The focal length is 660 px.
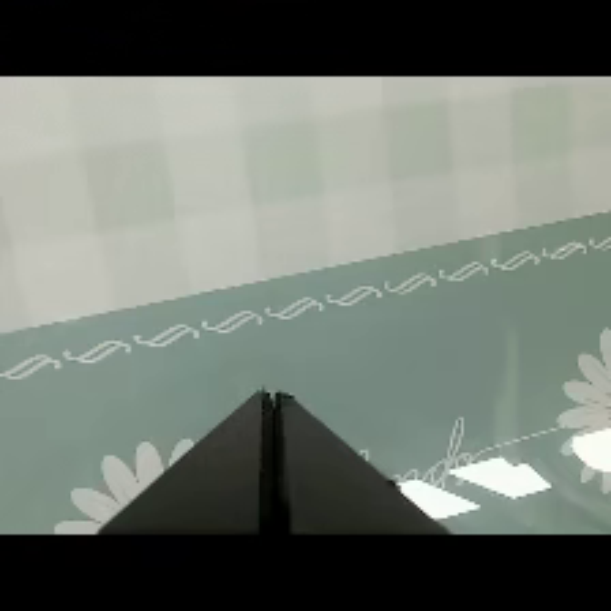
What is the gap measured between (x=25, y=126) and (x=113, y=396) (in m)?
0.137

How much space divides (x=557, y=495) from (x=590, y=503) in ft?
0.094

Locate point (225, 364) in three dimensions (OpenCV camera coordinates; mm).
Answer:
(-32, 26, 350)

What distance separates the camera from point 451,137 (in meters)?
0.364

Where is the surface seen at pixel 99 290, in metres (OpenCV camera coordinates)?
(-0.092, -0.013, 0.325)

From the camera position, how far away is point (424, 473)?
39.7cm

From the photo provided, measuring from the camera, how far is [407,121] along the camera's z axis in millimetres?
355

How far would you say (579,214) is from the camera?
39.7 centimetres

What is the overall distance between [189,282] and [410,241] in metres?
0.126

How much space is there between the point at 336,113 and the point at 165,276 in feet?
0.406

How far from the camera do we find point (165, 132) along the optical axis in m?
0.321

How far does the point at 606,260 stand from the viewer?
0.409 meters

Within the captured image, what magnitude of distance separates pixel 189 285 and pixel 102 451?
97 mm

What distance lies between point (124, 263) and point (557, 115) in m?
0.261

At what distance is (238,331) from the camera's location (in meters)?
0.349

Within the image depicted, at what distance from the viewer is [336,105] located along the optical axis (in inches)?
13.48

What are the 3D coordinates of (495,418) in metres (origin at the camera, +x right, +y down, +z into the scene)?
(0.130, 0.064, 0.406)

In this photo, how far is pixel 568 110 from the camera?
382mm
